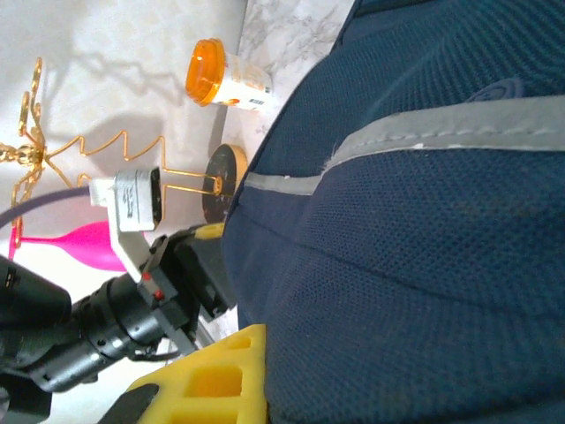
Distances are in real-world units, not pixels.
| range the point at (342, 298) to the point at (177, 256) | 7.9 inches |
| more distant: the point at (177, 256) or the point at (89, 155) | The point at (89, 155) |
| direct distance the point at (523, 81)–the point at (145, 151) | 27.8 inches |
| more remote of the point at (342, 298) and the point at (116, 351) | The point at (116, 351) |
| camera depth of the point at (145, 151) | 27.0 inches |
